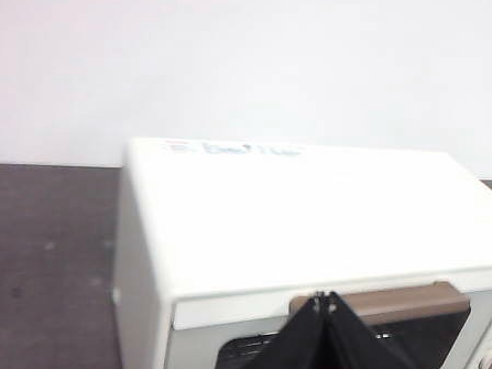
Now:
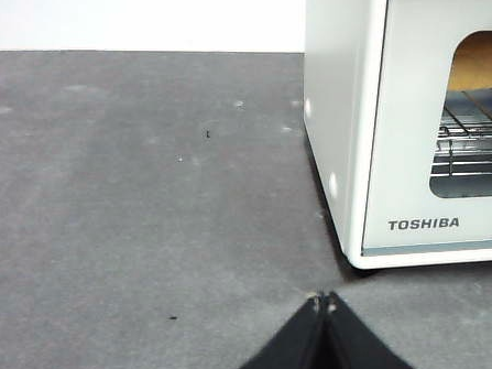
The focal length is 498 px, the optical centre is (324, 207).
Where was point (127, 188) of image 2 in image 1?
out of view
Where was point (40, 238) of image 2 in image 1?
out of view
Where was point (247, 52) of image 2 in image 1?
[61, 166]
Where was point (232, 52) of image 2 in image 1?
[45, 165]
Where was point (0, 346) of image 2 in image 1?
out of view
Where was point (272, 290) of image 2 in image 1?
out of view
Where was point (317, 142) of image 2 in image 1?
[123, 335]
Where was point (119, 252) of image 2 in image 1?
out of view
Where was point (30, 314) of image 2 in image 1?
out of view
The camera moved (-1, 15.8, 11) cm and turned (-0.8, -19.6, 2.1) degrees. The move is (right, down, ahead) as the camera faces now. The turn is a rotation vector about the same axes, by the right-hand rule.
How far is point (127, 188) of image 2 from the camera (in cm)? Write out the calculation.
Same point in image 1: out of view, so can't triangulate
Depth ≈ 38.9 cm
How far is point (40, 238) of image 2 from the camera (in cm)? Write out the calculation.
Same point in image 1: out of view, so can't triangulate
Depth ≈ 33.3 cm
